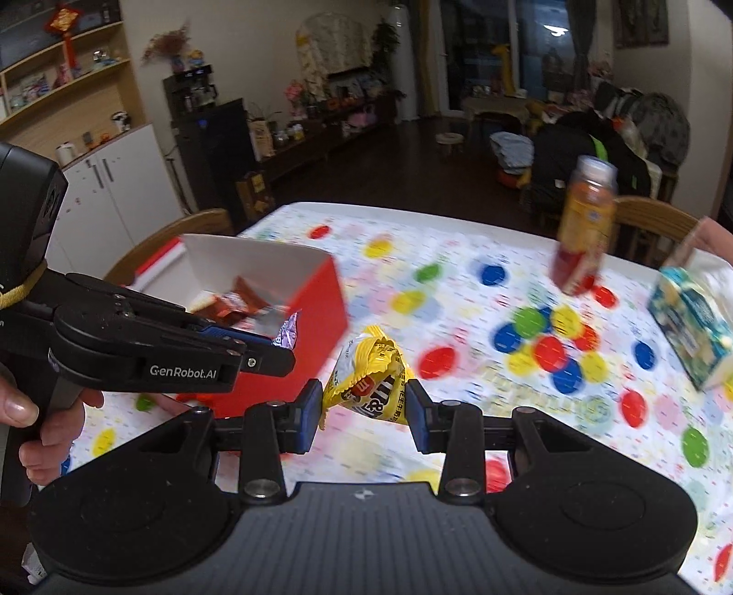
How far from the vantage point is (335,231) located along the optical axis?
599 millimetres

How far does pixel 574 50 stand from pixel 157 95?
176.12 inches

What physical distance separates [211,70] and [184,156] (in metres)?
0.695

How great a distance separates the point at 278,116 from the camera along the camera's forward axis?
273.0 centimetres

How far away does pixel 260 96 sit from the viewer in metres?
2.479

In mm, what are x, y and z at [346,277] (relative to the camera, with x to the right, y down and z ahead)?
(-23, -41, 495)

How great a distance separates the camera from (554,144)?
140.0 centimetres

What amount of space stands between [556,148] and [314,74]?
248.8 centimetres

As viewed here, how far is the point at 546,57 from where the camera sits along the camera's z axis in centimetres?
298.8

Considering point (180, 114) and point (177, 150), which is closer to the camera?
point (180, 114)

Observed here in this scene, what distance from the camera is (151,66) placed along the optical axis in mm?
1569

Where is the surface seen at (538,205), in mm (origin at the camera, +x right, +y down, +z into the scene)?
(948, -537, 1619)

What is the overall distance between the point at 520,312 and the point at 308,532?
40.5 cm

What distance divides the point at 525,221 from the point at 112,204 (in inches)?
95.35

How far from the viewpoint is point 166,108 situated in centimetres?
184.1

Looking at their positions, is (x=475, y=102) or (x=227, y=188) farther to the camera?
(x=475, y=102)

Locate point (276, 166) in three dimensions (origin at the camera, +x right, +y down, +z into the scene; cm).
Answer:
(-68.9, -111.2, 252.7)

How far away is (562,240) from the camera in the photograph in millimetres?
382

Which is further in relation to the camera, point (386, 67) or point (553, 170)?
point (386, 67)

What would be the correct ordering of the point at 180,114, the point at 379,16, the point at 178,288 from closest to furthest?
the point at 178,288, the point at 180,114, the point at 379,16

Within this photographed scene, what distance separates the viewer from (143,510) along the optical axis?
0.042 meters

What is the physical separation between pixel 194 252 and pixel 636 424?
60.4 cm

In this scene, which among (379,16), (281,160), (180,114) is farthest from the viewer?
(379,16)
